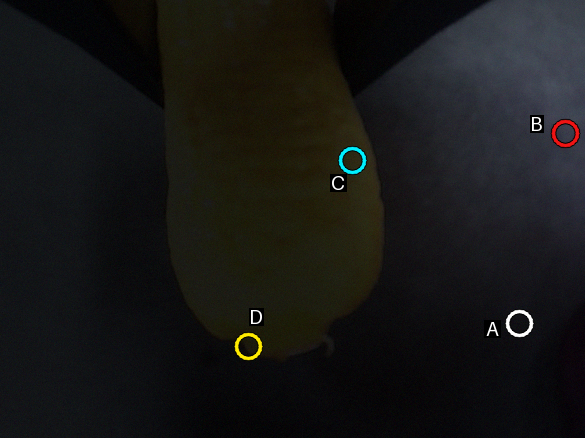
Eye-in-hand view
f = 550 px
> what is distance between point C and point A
63 millimeters
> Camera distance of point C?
99 millimeters
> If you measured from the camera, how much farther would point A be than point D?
30 millimeters
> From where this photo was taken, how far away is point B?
134 millimeters
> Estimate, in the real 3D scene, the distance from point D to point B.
90 millimeters
